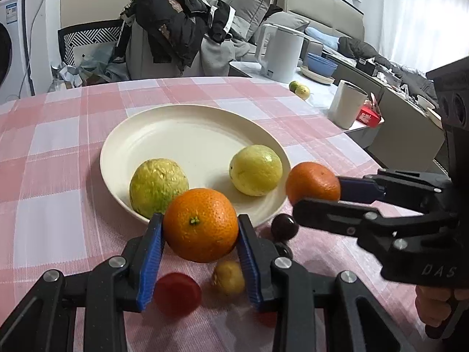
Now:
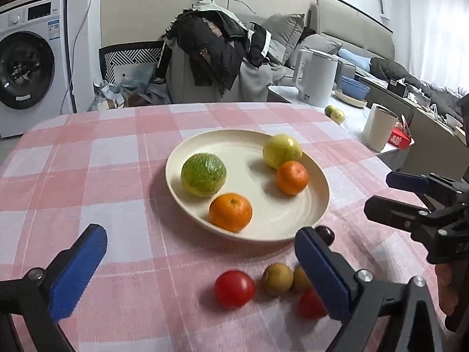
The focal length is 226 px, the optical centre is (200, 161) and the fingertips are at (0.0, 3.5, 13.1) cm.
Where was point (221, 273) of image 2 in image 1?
[160, 277]
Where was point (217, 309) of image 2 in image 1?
[160, 317]
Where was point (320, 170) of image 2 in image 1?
[280, 148]
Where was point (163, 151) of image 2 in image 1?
[105, 132]
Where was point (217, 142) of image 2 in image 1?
[165, 120]
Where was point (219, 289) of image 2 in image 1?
[159, 296]
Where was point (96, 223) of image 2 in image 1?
[31, 217]
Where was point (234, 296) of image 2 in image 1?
[177, 304]
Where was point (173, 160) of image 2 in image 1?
[112, 142]
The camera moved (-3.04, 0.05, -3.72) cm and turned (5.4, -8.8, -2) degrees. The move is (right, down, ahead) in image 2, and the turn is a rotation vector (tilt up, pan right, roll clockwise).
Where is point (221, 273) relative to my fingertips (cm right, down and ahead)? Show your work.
Match in image 1: (160, 277)
Lens distortion: too large to triangulate
Depth by eye ≈ 21.1 cm
Right of the camera ≈ 2.2 cm
Down from the camera ≈ 11.5 cm
Offset = (right, down, depth) - fingertips = (2.2, 11.5, 21.1) - (0.0, 3.5, 13.1) = (2.2, 8.0, 8.0) cm
Between the fingers? no
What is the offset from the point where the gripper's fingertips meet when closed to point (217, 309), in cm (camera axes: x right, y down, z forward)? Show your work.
Match in image 1: (160, 317)
Lens distortion: too large to triangulate
Depth by eye ≈ 17.7 cm
Right of the camera ≈ 1.6 cm
Down from the camera ≈ 13.7 cm
Offset = (right, down, depth) - fingertips = (1.6, 13.7, 17.7) - (0.0, 3.5, 13.1) = (1.6, 10.2, 4.6) cm
Between the fingers? no
